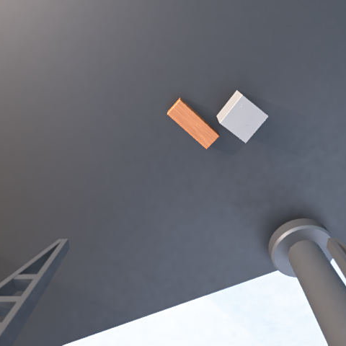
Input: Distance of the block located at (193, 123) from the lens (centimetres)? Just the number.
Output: 34.1
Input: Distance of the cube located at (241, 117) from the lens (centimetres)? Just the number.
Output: 31.4
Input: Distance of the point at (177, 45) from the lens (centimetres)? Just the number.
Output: 32.5
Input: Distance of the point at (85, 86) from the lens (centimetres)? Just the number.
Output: 34.8
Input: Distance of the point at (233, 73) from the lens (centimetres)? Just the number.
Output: 33.3
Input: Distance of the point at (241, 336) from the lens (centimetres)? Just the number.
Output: 150.1
